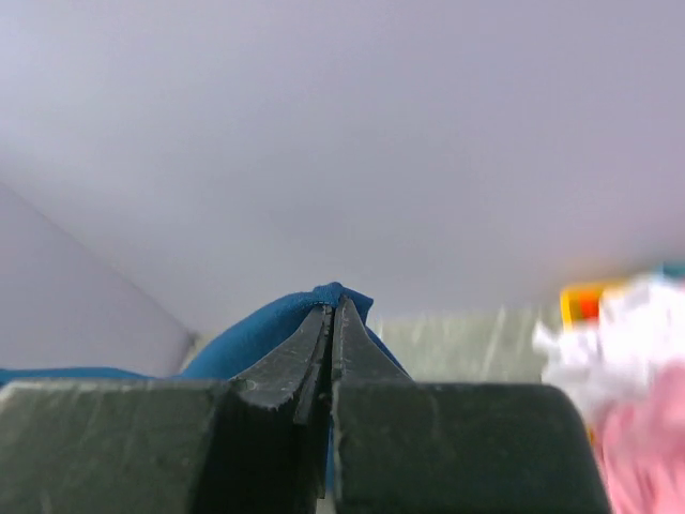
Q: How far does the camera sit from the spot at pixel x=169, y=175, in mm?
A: 695 millimetres
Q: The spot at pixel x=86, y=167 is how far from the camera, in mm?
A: 728 millimetres
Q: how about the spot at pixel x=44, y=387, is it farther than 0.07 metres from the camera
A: no
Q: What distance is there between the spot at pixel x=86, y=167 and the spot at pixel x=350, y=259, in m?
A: 0.491 metres
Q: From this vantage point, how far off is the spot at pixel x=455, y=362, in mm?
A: 714 millimetres
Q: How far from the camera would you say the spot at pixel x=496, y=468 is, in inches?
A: 1.2 inches
